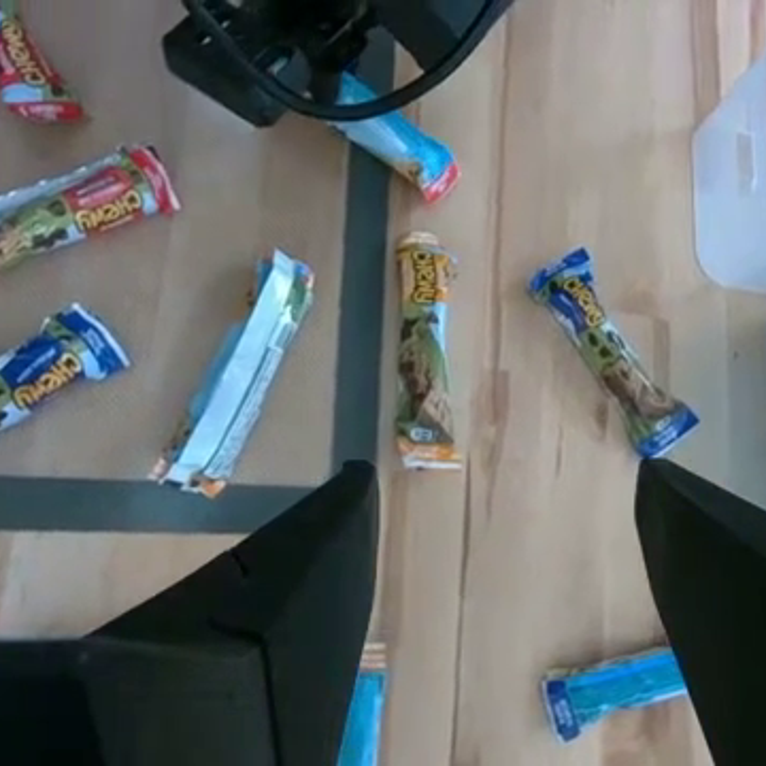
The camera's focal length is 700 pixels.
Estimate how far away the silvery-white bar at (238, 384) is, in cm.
35.7
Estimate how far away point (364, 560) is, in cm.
9.1
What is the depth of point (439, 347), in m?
0.37
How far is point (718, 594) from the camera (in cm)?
8.1
